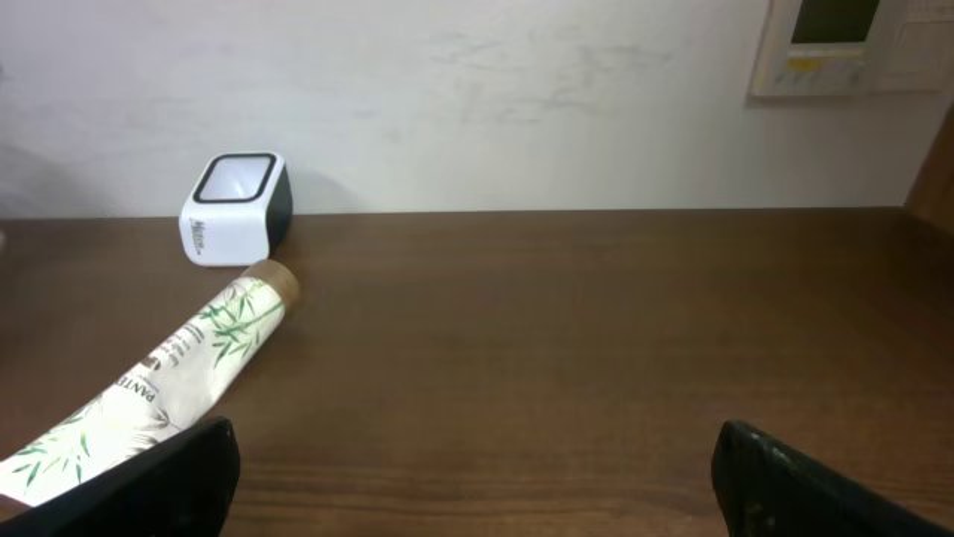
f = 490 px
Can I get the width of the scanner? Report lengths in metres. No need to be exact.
0.11 m.

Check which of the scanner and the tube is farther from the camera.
The scanner.

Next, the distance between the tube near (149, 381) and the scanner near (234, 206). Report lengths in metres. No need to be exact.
0.25 m.

